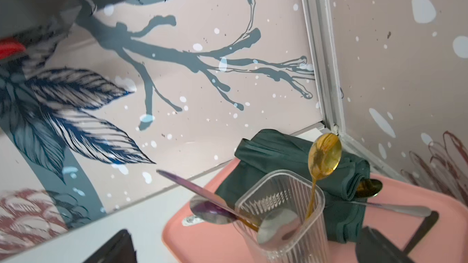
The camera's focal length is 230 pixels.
(1) Would telling the robot to swing its gripper leftward in the camera frame send it toward it or away from it, with respect to the gold spoon at pixel (325, 154)?
Solution: away from it
(2) If horizontal pixel positions are counted from the image's left edge, is the gold spoon at pixel (325, 154)'s value larger or smaller than the gripper's?
Solution: larger
